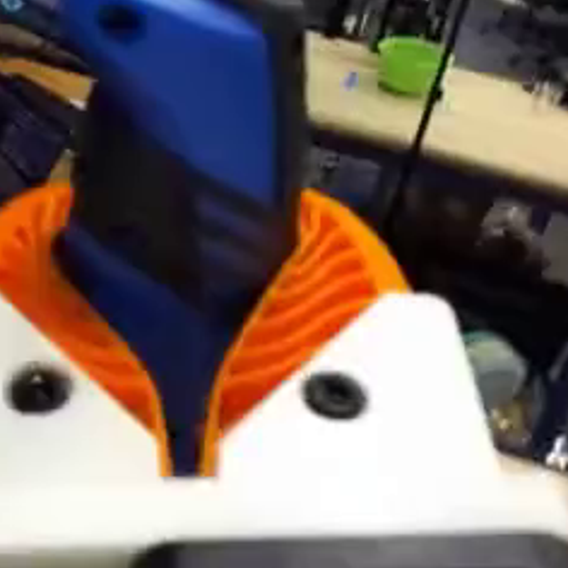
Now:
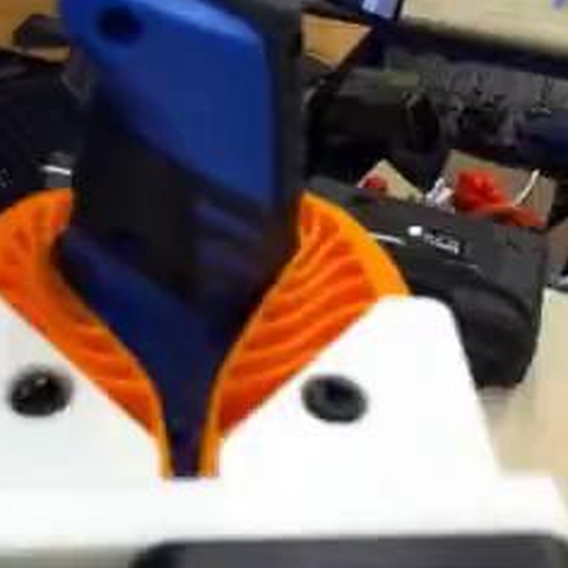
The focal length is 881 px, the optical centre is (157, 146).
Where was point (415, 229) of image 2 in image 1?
hidden
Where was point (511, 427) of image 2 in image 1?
hidden
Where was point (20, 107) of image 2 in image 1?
out of view
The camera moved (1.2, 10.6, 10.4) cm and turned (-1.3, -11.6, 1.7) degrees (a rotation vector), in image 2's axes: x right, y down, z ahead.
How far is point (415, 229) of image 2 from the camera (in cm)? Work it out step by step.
In image 1: hidden, so can't triangulate
Depth by eye: about 83.0 cm
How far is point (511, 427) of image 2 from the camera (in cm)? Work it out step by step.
In image 1: hidden, so can't triangulate
Depth by eye: about 66.3 cm
